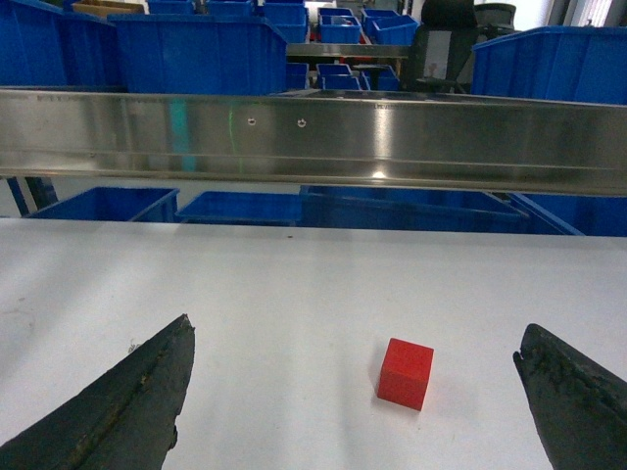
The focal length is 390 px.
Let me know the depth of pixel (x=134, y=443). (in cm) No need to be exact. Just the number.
8

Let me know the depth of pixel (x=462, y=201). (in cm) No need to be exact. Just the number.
99

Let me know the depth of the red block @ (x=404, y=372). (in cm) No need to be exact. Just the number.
29

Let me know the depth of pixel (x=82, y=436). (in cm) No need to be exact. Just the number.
6

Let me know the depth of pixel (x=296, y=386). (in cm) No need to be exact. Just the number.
32

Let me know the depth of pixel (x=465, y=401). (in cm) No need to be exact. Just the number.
31

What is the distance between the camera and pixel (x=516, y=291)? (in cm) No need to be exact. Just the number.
44

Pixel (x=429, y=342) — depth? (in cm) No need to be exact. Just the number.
37

